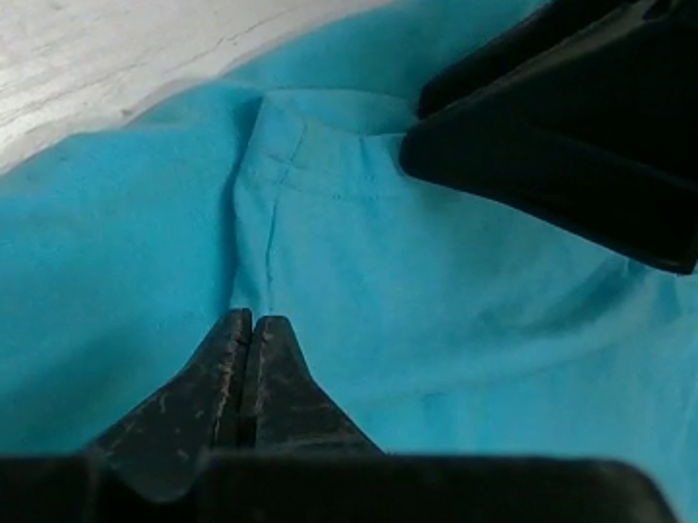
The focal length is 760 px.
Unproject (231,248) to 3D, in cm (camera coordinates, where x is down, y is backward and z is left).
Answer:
(-0.3, -19.1, 3.0)

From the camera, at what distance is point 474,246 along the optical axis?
0.244 m

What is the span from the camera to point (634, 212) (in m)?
0.199

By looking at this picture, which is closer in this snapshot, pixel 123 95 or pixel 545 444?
pixel 123 95

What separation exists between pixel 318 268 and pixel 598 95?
0.081m

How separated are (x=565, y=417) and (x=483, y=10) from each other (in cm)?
14.7

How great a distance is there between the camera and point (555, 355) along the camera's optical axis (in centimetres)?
25.7

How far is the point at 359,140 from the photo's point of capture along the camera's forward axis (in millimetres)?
212

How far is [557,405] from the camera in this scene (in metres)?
0.281

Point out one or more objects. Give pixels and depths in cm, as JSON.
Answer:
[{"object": "teal t-shirt", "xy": [28, 316], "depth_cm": 15.6}]

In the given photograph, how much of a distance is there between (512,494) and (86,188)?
0.146 metres

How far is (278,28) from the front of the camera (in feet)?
0.701

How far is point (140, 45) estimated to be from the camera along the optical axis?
0.610 ft

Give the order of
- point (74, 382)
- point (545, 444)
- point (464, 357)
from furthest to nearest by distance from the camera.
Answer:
1. point (545, 444)
2. point (464, 357)
3. point (74, 382)

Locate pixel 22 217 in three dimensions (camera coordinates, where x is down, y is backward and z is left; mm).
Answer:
(-9, -153, 68)

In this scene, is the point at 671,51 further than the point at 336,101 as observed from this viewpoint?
No

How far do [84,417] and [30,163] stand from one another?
57 mm

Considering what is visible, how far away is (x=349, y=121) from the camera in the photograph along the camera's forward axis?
0.214 meters
